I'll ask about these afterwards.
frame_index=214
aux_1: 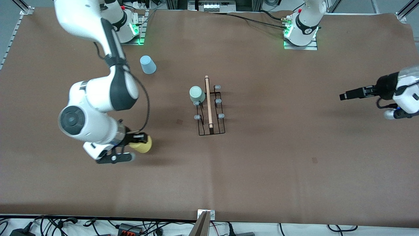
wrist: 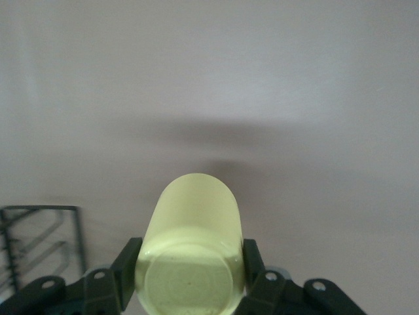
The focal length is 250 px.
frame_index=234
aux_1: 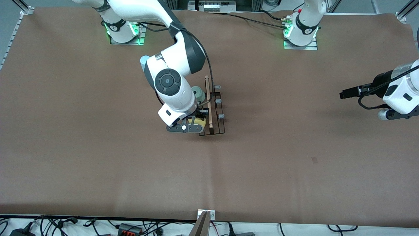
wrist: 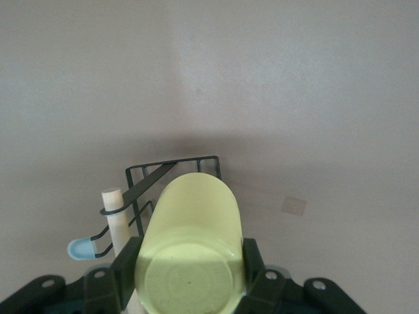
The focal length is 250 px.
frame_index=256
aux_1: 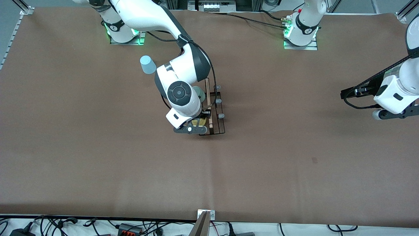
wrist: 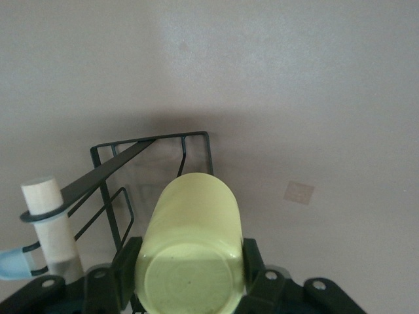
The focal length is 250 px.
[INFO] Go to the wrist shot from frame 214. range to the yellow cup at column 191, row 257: 120 millimetres
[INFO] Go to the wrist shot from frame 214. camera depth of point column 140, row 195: 373 millimetres
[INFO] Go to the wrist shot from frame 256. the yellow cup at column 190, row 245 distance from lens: 120 millimetres
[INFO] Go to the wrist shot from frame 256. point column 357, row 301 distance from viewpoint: 322 millimetres
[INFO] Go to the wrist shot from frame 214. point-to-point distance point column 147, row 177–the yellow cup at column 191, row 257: 261 millimetres
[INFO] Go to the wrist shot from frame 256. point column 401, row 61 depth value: 247 millimetres
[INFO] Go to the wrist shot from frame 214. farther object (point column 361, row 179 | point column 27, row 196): Point column 27, row 196
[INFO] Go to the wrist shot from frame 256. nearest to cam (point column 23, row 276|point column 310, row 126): Point column 23, row 276
